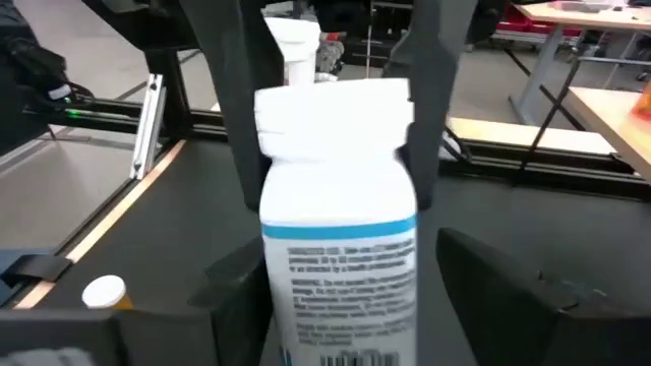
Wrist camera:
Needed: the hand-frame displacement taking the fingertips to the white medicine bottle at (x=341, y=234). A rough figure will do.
Left: 1 cm, up: 2 cm, back: 3 cm.
